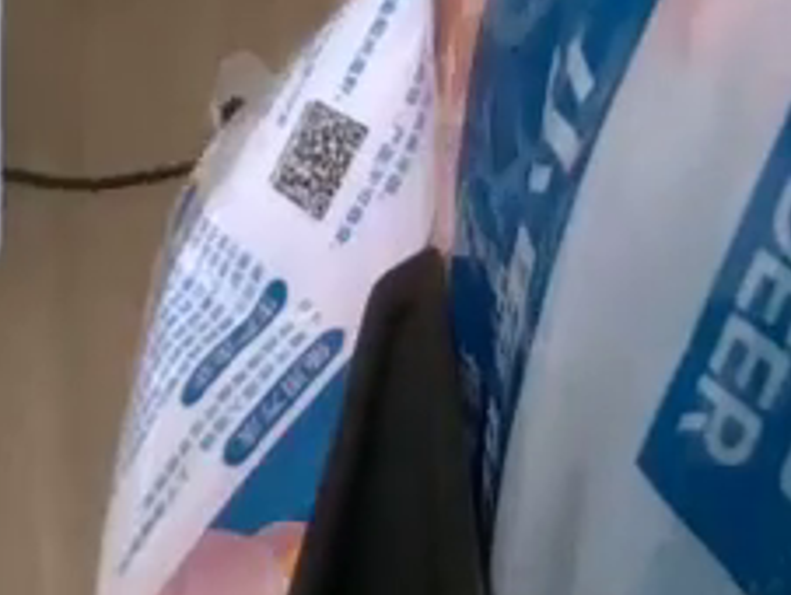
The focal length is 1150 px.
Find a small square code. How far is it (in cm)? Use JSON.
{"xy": [327, 134], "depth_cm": 12.5}
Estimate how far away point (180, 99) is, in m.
0.515
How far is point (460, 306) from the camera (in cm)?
9.0
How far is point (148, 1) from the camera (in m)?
0.500
